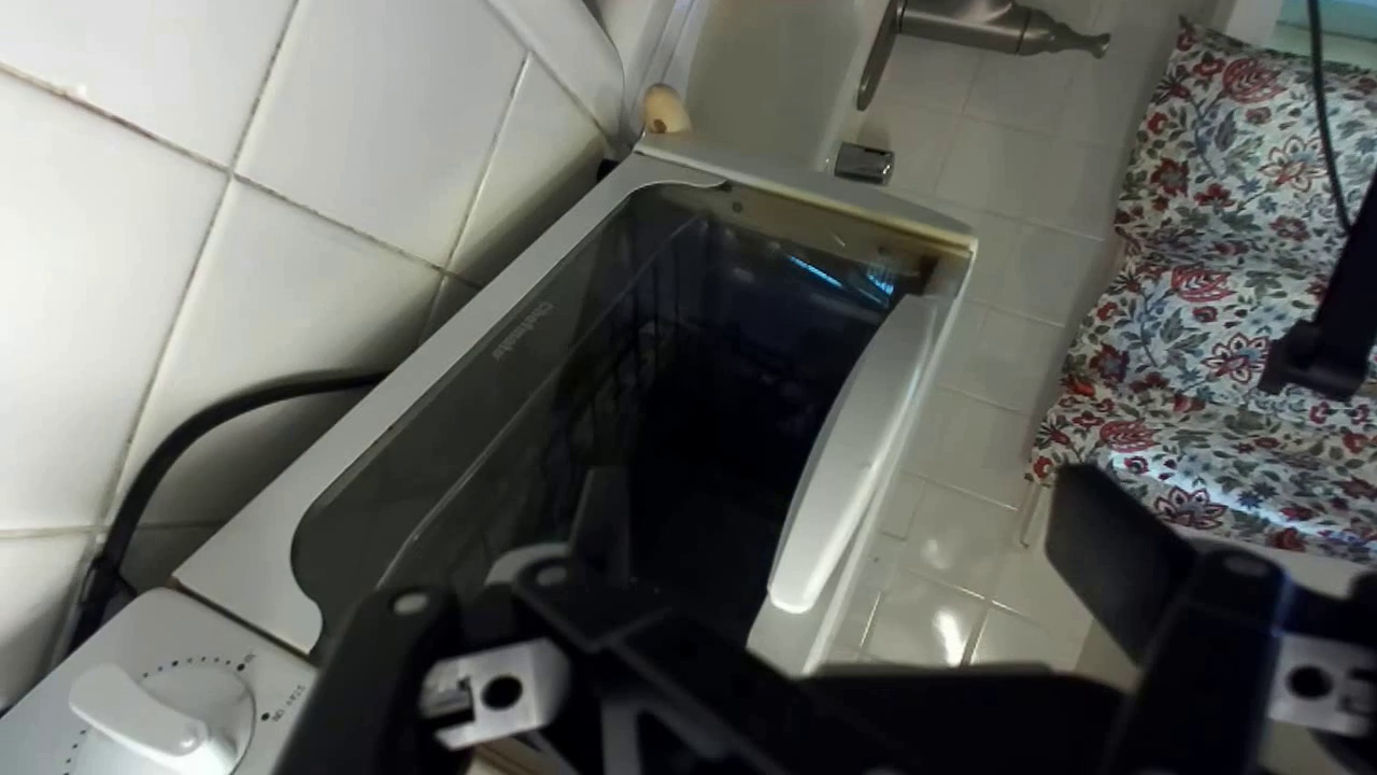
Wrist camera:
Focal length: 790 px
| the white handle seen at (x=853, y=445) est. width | 2.1 cm |
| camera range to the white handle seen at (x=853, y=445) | 24.5 cm |
